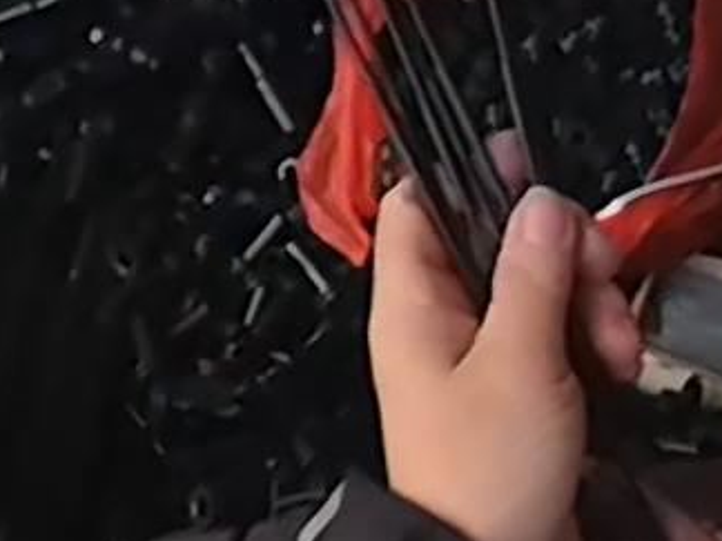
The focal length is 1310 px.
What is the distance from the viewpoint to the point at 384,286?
13.88 inches

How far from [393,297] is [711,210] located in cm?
33.6

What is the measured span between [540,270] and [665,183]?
30.3 cm

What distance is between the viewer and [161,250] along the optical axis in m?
0.652

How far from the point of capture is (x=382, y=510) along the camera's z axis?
0.336 m

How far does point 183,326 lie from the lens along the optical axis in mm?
630

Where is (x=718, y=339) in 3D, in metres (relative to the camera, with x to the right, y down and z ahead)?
(0.181, 0.035, 0.652)

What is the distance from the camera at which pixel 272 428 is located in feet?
1.977

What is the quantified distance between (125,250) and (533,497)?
0.372 meters

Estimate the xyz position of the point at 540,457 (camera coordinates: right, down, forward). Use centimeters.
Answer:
(4.4, 4.6, 32.2)

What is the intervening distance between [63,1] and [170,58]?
0.333 ft

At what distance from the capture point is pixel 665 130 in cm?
63.6

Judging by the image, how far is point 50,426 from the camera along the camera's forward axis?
0.596 meters

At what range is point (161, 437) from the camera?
23.56 inches

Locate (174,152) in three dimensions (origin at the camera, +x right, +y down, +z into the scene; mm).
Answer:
(-97, -62, 711)

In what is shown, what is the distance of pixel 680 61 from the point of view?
644 mm

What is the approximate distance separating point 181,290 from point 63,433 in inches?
3.55

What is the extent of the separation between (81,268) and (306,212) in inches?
4.42
